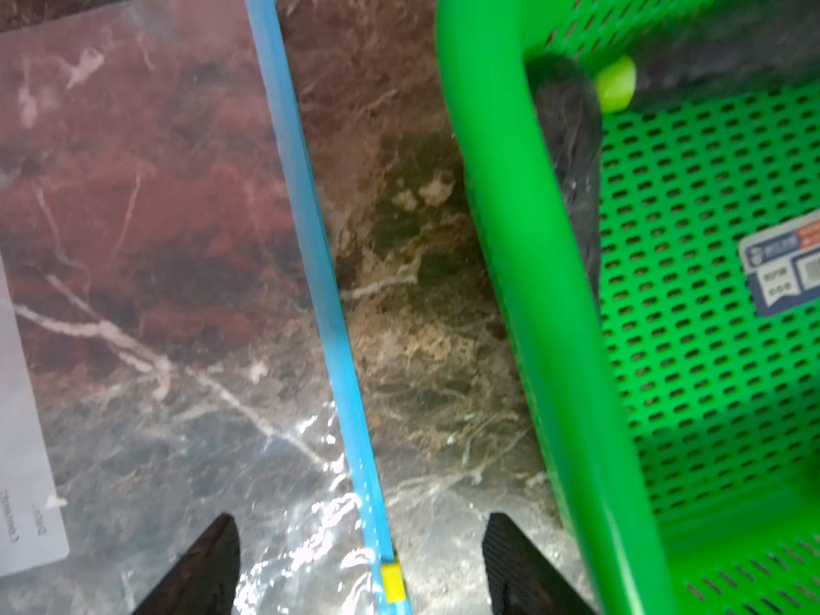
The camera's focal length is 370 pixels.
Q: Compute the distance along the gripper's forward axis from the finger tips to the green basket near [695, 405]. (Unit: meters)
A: Something like 0.070 m.
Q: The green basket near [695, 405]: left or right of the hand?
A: I'm going with right.
